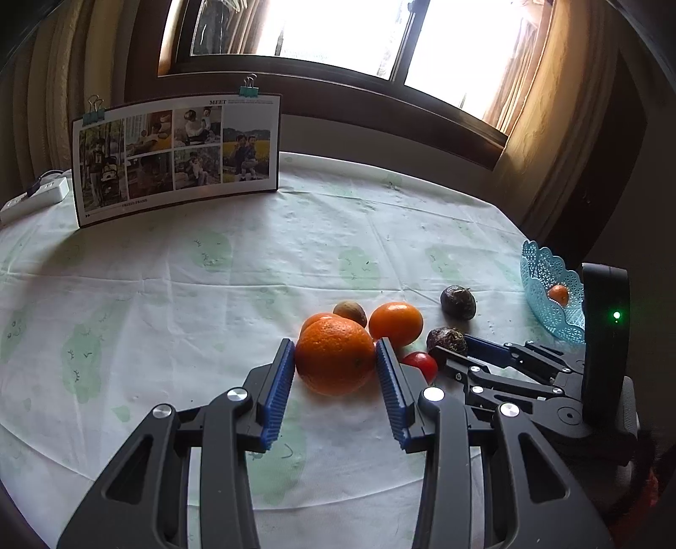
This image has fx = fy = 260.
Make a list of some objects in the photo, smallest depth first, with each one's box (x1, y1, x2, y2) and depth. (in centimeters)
1. brown round nut: [333, 300, 368, 328]; 19.7 cm
2. photo calendar board: [72, 94, 281, 227]; 23.3 cm
3. dark brown round fruit: [440, 285, 476, 321]; 24.2 cm
4. teal binder clip: [239, 73, 259, 98]; 26.1 cm

